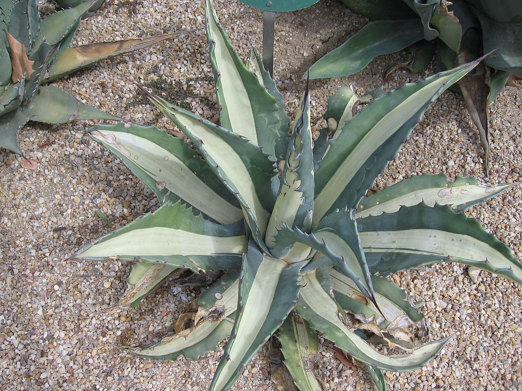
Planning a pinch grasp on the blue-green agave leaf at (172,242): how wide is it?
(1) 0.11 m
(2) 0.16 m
(1) 0.11 m
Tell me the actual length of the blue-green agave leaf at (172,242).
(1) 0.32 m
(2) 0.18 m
(1) 0.32 m
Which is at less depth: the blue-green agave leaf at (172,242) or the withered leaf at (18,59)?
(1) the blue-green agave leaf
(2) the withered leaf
(1) the blue-green agave leaf
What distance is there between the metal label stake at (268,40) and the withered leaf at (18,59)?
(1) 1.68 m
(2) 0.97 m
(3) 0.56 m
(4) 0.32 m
(3) 0.56 m
